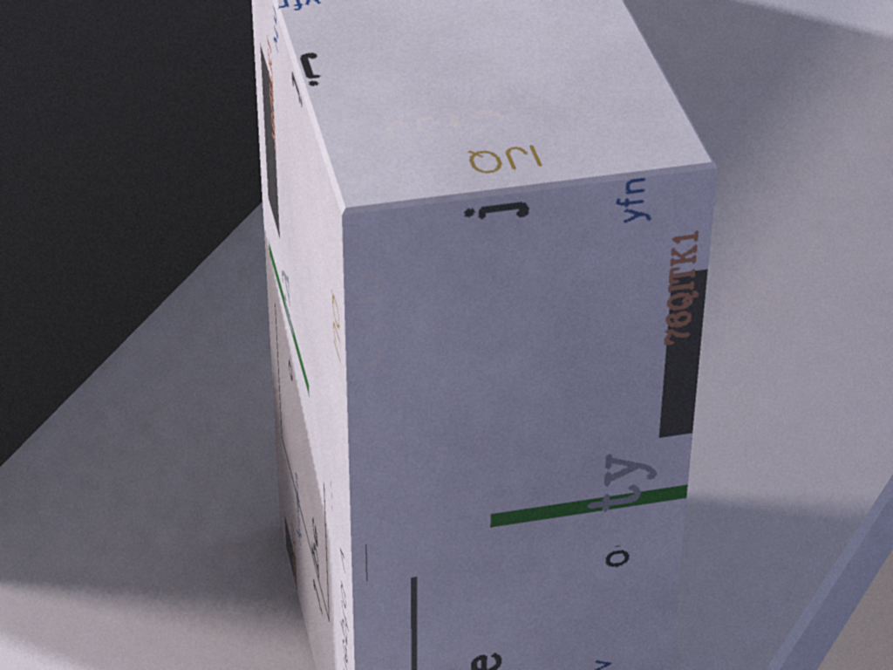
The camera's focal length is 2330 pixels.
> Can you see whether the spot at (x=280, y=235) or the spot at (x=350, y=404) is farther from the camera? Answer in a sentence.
Comparing the spot at (x=280, y=235) with the spot at (x=350, y=404), the object at greater depth is the spot at (x=280, y=235).
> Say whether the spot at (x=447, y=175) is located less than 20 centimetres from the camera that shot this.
No.
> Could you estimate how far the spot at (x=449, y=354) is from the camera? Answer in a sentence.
From the viewpoint of this photo, the spot at (x=449, y=354) is 40.0 centimetres away.
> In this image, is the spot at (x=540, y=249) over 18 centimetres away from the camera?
Yes.
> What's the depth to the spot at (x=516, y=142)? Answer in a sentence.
Along the camera's viewing axis, the spot at (x=516, y=142) is 39.2 centimetres out.
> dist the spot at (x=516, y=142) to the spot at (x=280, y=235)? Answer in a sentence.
The distance separating the spot at (x=516, y=142) and the spot at (x=280, y=235) is roughly 8.9 centimetres.
